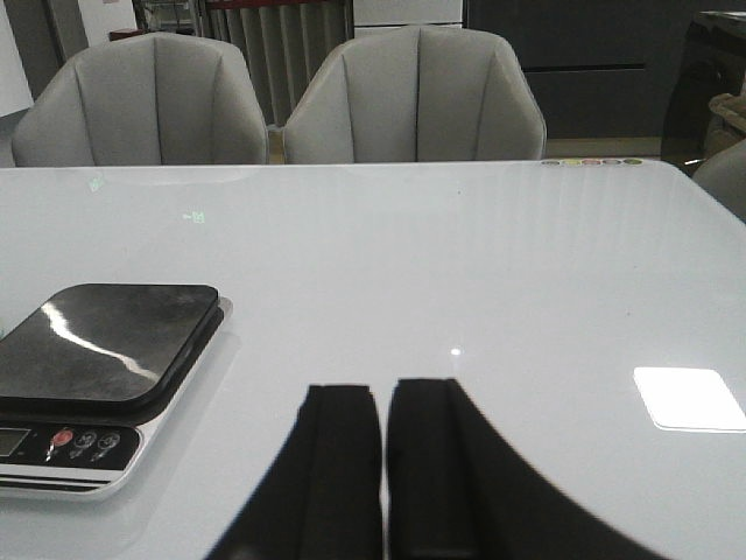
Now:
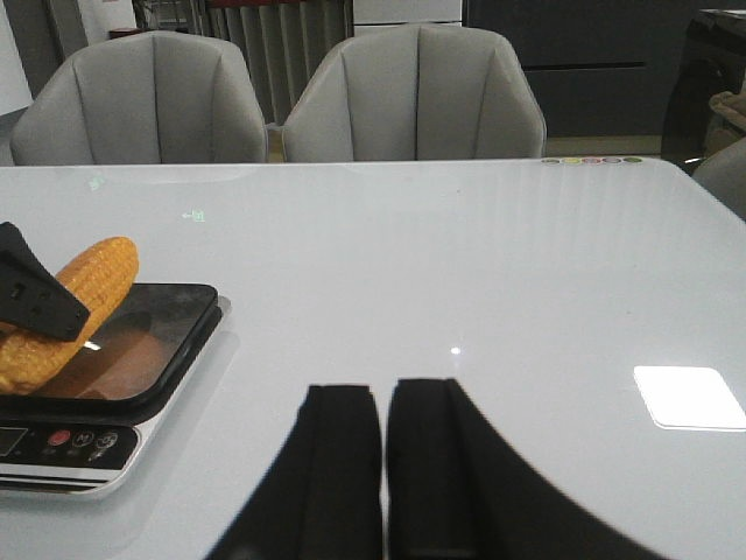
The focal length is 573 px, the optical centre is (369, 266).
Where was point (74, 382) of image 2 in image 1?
[75, 383]
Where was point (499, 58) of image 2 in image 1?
[499, 60]
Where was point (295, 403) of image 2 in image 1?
[295, 403]
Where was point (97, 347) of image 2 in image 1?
[98, 348]
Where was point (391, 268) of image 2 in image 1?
[391, 270]
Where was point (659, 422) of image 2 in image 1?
[658, 424]
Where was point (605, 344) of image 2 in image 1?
[605, 345]
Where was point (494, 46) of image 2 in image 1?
[495, 47]
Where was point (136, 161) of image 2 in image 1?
[137, 162]
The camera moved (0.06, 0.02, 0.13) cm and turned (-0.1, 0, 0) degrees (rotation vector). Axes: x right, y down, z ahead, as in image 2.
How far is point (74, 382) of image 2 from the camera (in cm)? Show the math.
Match in image 1: (75, 383)
Lens distortion: small
Corrected for the turn = (75, 383) rotated by (0.1, 0, 0) degrees = (75, 382)
Disparity in x = 75 - 74 = 1 px, too small to triangulate
Depth by eye ≈ 35.8 cm
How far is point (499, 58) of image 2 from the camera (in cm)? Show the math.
Match in image 1: (499, 60)
Lens distortion: small
Corrected for the turn = (499, 60) rotated by (0.1, 0, 0) degrees = (499, 59)
Disparity in y = 59 - 58 = 1 px, too small to triangulate
Depth by eye ≈ 103.4 cm
